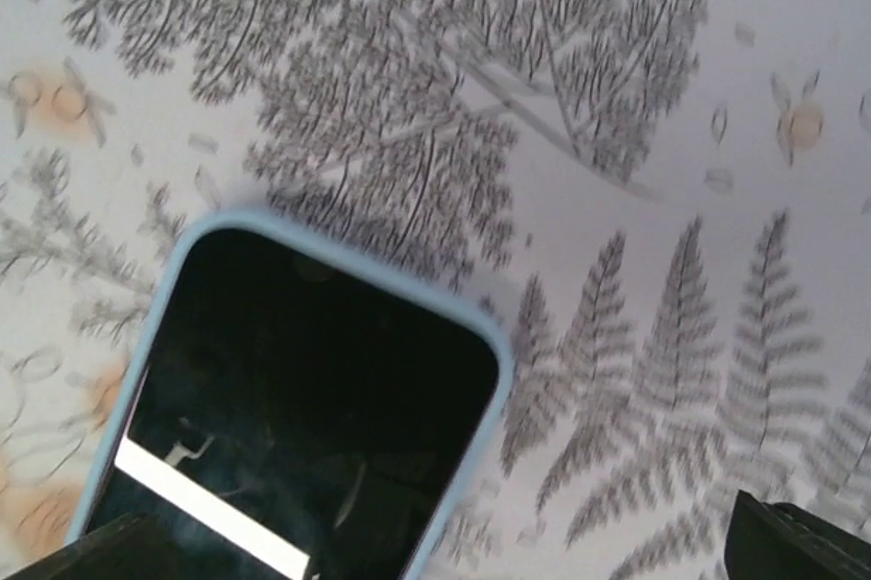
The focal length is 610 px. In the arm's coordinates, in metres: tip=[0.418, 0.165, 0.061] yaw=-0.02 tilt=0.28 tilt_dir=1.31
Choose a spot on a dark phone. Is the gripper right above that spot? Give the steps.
Dark phone: at (316, 390)
Where the gripper would land: (452, 450)
Gap right in the image ≈ -0.029 m
Gap up in the image ≈ 0.014 m
Image right, in the arm's axes = (cos(yaw), sin(yaw)) = (cos(-0.02), sin(-0.02)) = (1.000, -0.020)
Image up, in the arm's axes = (-sin(yaw), cos(yaw)) = (0.020, 1.000)
Move = gap right × image right + gap up × image up = -0.029 × (1.000, -0.020) + 0.014 × (0.020, 1.000) = (-0.029, 0.015) m
Target = tip + move = (0.418, 0.165) + (-0.029, 0.015) = (0.389, 0.180) m
Distance to move = √((-0.029)² + 0.015²) = 0.033 m
Lined up (within 0.02 m)? 0.033 ≥ 0.02, so no
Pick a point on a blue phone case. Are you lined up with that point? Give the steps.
Blue phone case: at (250, 220)
Where the gripper would land: (452, 450)
Gap right in the image ≈ -0.041 m
Gap up in the image ≈ 0.051 m
Image right, in the arm's axes = (cos(yaw), sin(yaw)) = (cos(-0.02), sin(-0.02)) = (1.000, -0.020)
Image up, in the arm's axes = (-sin(yaw), cos(yaw)) = (0.020, 1.000)
Move = gap right × image right + gap up × image up = -0.041 × (1.000, -0.020) + 0.051 × (0.020, 1.000) = (-0.040, 0.052) m
Target = tip + move = (0.418, 0.165) + (-0.040, 0.052) = (0.378, 0.217) m
Distance to move = √((-0.040)² + 0.052²) = 0.066 m
Lined up (within 0.02 m)? 0.066 ≥ 0.02, so no
